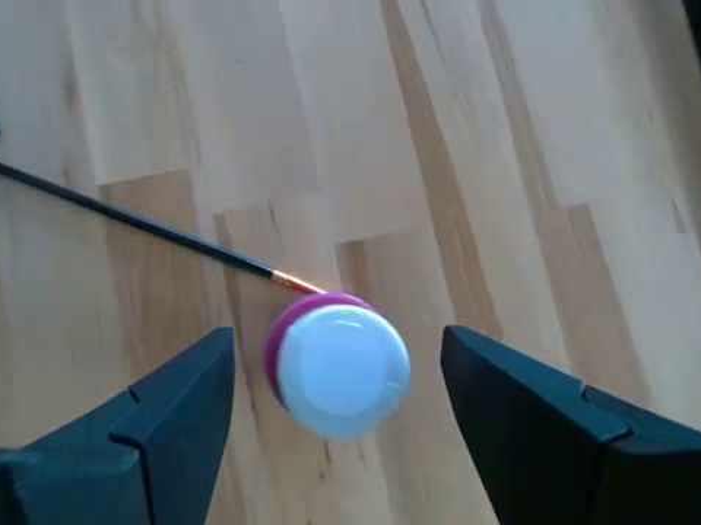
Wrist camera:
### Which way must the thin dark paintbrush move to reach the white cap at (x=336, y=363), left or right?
right

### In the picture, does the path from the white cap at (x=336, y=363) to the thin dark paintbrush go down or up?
up

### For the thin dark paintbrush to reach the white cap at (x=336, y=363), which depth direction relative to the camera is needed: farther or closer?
closer

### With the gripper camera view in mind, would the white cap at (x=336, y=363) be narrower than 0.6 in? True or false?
False

